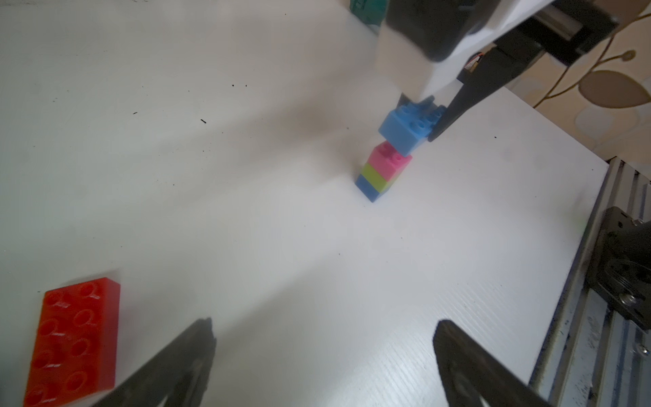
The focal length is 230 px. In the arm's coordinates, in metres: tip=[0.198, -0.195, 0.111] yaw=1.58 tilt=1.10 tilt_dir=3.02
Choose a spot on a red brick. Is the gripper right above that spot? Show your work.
Red brick: pixel (75, 338)
Spot straight below the gripper: (294, 351)
Offset right in the image ≈ -0.138 m
Offset up in the image ≈ 0.003 m
Image right, in the arm's axes = (cos(yaw), sin(yaw)) = (cos(1.58), sin(1.58)) = (-0.009, 1.000)
Image up, in the arm's axes = (-sin(yaw), cos(yaw)) = (-1.000, -0.009)
Move = offset right × image right + offset up × image up = -0.138 × (-0.009, 1.000) + 0.003 × (-1.000, -0.009) = (-0.002, -0.138) m
Target = tip + move = (0.198, -0.195) + (-0.002, -0.138) = (0.196, -0.333) m
Distance to move = √((-0.002)² + (-0.138)²) = 0.138 m
Lined up (within 0.02 m)? 0.138 ≥ 0.02, so no
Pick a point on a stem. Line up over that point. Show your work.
Stem: pixel (382, 172)
Spot straight below the gripper: (294, 351)
Offset right in the image ≈ 0.075 m
Offset up in the image ≈ 0.146 m
Image right, in the arm's axes = (cos(yaw), sin(yaw)) = (cos(1.58), sin(1.58)) = (-0.009, 1.000)
Image up, in the arm's axes = (-sin(yaw), cos(yaw)) = (-1.000, -0.009)
Move = offset right × image right + offset up × image up = 0.075 × (-0.009, 1.000) + 0.146 × (-1.000, -0.009) = (-0.147, 0.074) m
Target = tip + move = (0.198, -0.195) + (-0.147, 0.074) = (0.051, -0.121) m
Distance to move = √((-0.147)² + 0.074²) = 0.165 m
Already lined up (within 0.02 m)? 0.165 ≥ 0.02, so no
